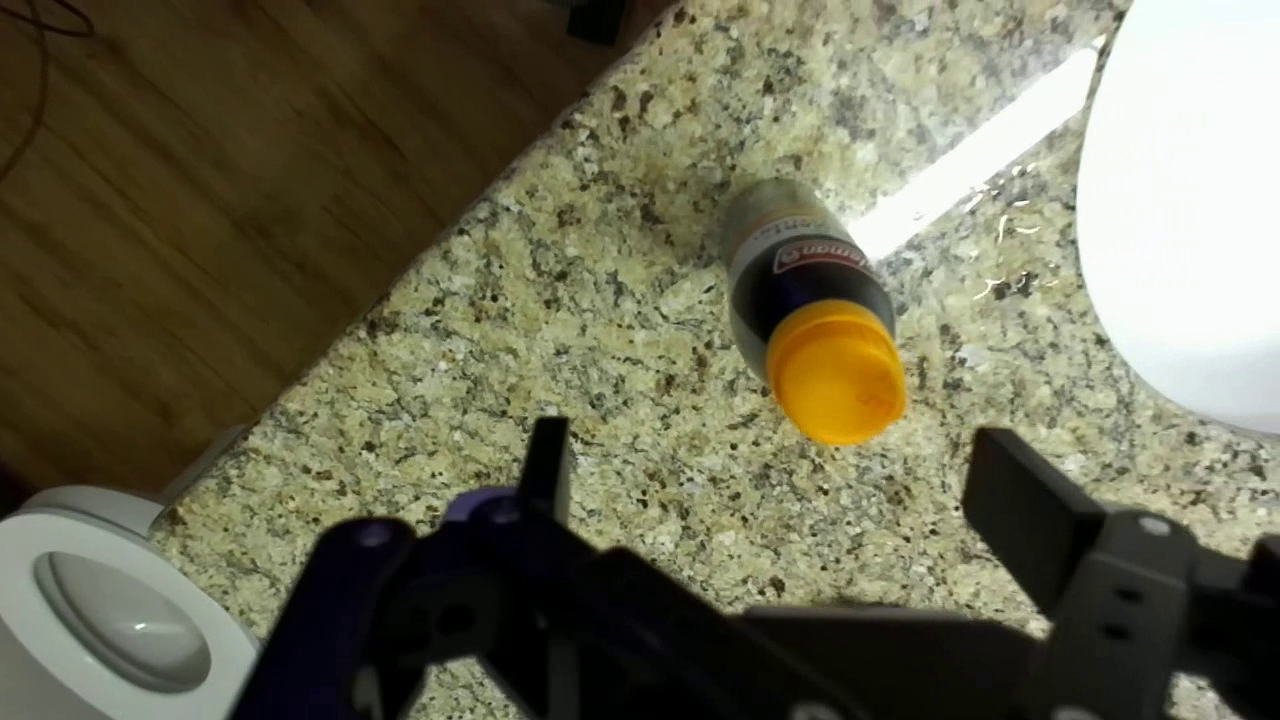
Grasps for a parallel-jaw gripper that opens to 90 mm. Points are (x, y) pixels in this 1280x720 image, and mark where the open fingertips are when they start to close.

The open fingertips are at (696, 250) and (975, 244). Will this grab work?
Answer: No

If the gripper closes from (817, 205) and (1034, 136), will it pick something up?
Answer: No

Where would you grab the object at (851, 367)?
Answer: [[726, 359], [913, 287]]

